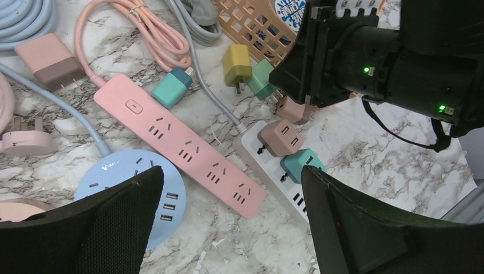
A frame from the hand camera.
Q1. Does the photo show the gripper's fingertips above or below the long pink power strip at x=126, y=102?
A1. Below

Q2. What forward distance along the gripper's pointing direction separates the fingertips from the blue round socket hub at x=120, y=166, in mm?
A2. 63mm

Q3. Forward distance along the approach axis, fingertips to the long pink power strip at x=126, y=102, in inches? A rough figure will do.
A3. 5in

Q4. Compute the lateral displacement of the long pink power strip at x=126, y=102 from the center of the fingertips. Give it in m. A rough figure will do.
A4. Left 0.12m

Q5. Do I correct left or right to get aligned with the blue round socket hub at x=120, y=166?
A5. Left

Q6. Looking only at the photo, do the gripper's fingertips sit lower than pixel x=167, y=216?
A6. No

